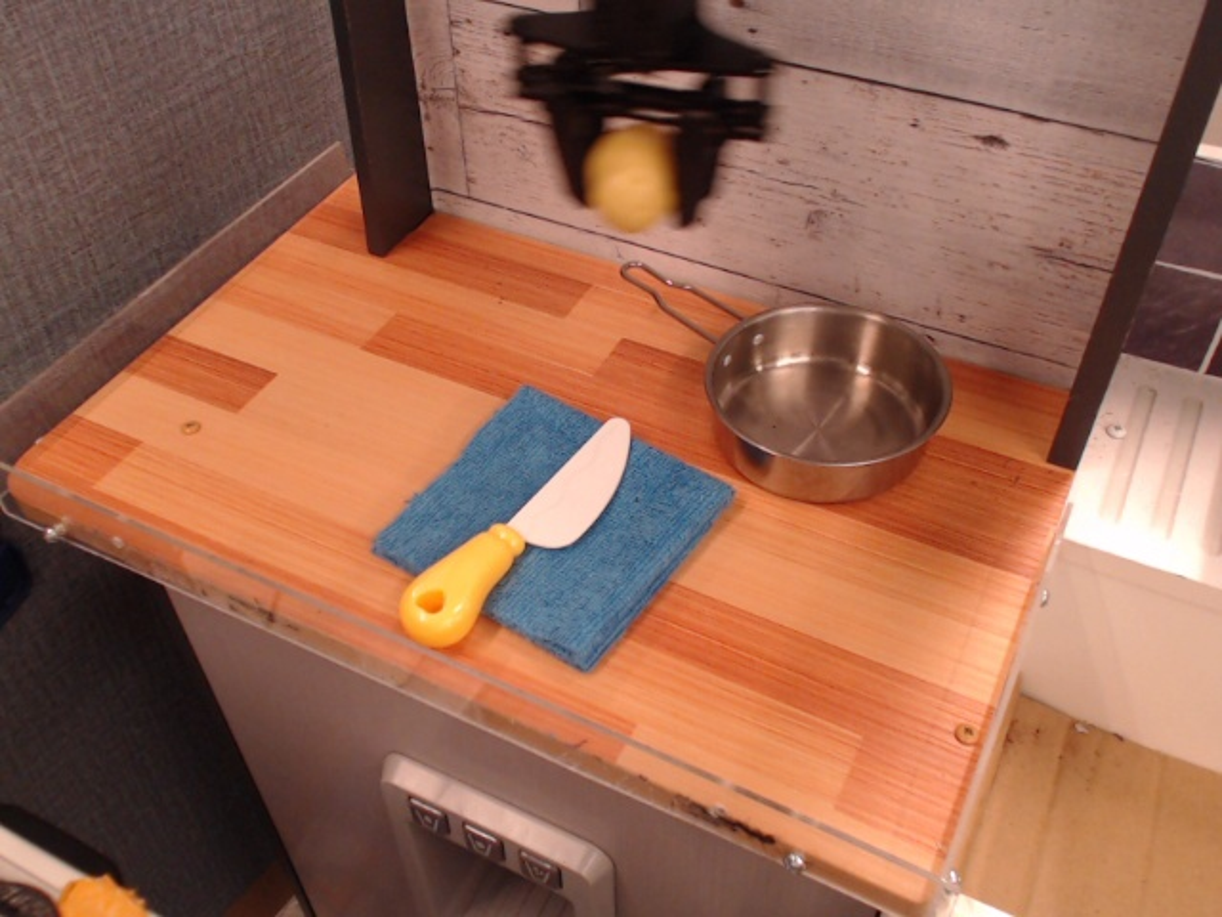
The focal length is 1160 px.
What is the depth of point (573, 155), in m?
0.440
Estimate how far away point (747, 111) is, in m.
0.411
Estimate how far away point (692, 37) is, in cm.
41.3
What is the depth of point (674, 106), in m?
0.418
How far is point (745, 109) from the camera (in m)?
0.412
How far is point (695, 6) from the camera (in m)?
0.414
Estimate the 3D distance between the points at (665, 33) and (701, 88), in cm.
2.4
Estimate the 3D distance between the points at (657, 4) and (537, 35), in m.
0.053
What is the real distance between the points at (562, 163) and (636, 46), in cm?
6.0
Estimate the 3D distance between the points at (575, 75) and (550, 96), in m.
0.012
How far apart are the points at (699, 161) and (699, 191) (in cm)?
1.4
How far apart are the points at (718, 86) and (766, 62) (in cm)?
2.0
